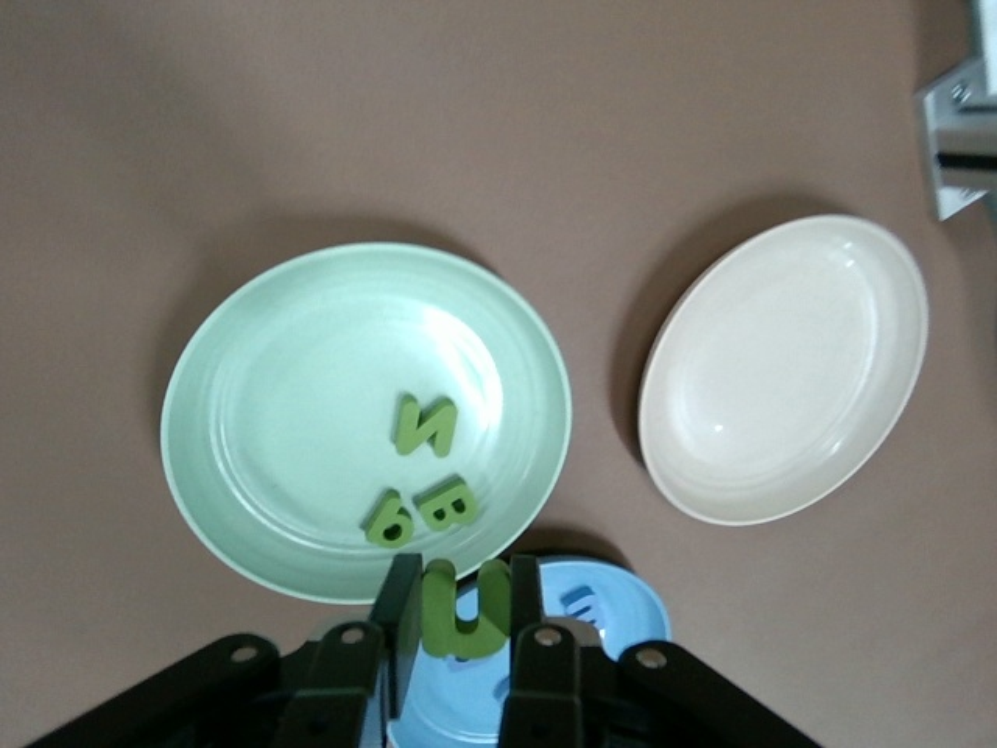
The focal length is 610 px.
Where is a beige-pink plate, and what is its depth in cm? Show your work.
Position in the image: (787, 368)
Opposite edges: (660, 492), (906, 246)
Apparent size = sqrt((906 - 660)^2 + (492 - 246)^2) = 348 px
Real size: about 20.1 cm
Depth = focal length * real size / apparent size = 610 * 20.1 / 348 = 35.2 cm
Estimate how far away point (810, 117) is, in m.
0.325
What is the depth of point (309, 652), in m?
0.122
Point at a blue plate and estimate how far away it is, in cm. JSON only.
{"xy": [631, 602], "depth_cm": 40.9}
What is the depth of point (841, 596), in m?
0.499
